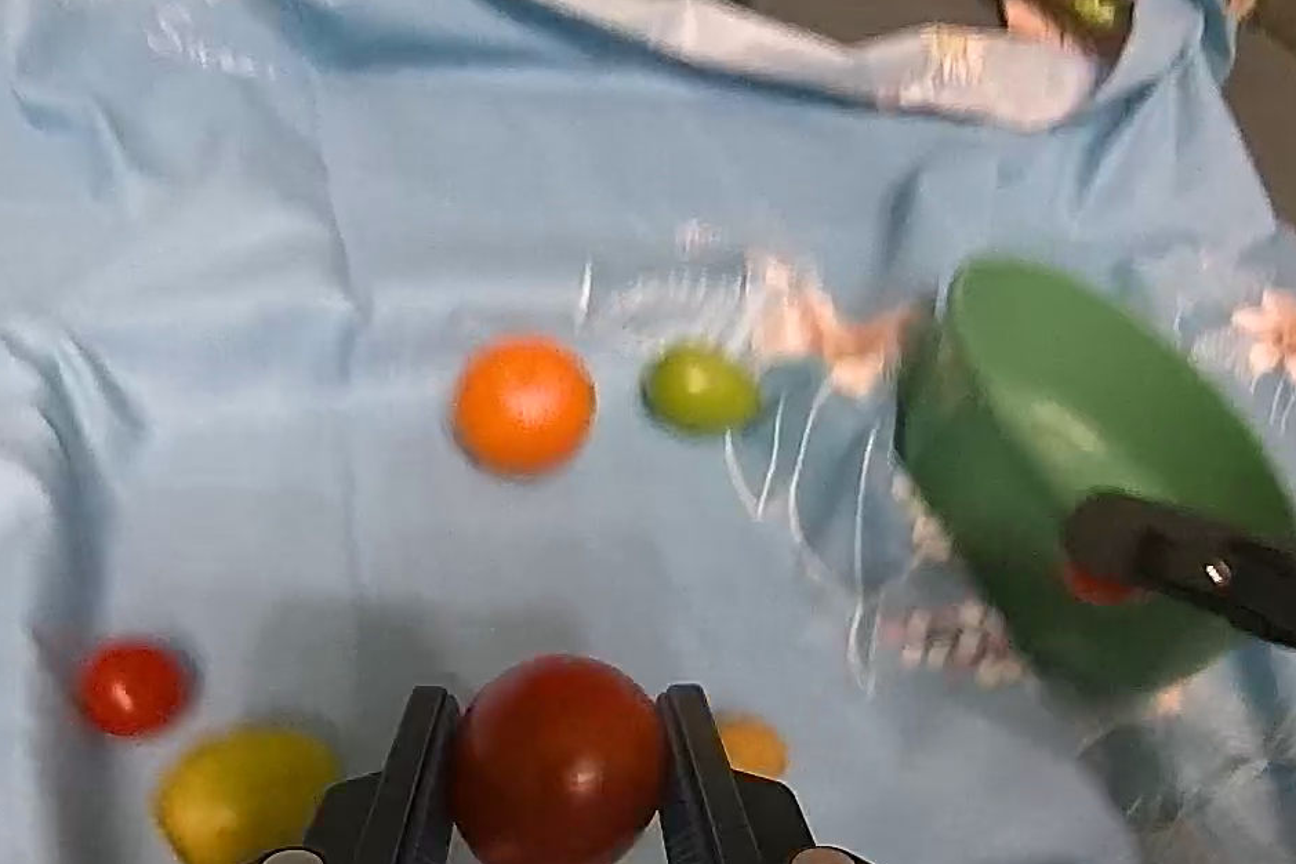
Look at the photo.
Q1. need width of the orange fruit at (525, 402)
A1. 4.6 cm

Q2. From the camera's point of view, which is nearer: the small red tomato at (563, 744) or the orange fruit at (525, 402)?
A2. The small red tomato

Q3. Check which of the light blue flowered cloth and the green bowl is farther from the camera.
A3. The green bowl

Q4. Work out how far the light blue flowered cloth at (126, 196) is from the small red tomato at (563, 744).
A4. 33.5 cm

